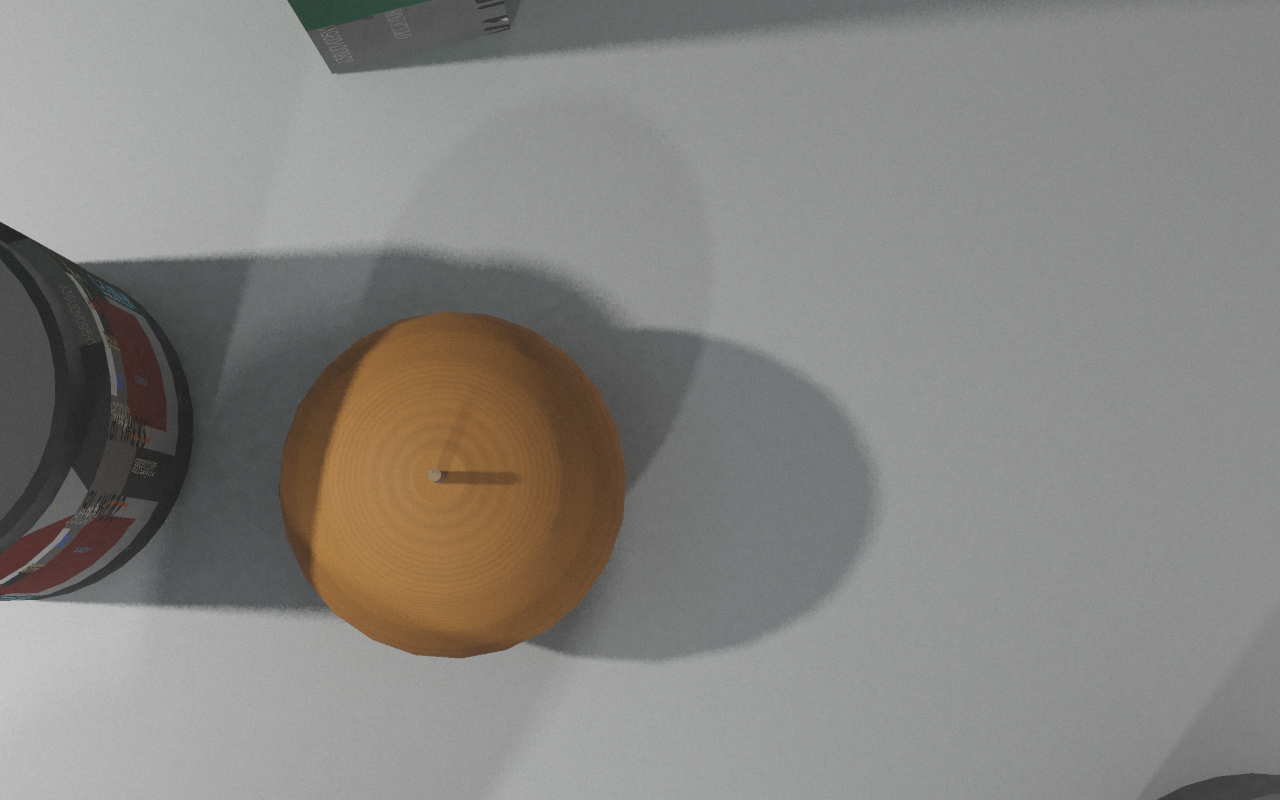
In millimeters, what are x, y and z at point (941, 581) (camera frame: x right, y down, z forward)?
(67, 40, 478)

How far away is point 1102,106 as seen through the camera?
0.487 m

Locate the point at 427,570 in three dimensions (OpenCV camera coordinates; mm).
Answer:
(-41, 33, 416)

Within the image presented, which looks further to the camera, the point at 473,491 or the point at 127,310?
the point at 127,310

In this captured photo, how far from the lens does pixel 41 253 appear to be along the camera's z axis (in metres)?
0.402

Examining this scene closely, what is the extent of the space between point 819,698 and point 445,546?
106 mm

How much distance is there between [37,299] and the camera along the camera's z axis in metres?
0.383

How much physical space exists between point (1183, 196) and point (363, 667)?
0.697ft

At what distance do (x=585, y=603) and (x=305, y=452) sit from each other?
0.083 meters

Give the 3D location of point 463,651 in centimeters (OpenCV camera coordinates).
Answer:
(-3.6, 5.1, 43.3)

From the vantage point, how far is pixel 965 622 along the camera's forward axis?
47.7 cm

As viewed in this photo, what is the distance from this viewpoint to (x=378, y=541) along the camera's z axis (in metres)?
0.416

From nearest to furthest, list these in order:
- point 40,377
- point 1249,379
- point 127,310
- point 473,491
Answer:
point 40,377 → point 473,491 → point 127,310 → point 1249,379

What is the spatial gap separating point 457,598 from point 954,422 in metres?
0.128

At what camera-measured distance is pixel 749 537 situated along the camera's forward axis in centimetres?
47.9

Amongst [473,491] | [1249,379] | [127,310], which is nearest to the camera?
[473,491]

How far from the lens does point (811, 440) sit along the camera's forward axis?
0.480 metres

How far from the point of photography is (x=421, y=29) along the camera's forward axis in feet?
1.539

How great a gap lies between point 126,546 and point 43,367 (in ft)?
0.274

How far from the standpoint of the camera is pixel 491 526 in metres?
0.414

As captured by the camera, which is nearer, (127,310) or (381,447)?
(381,447)
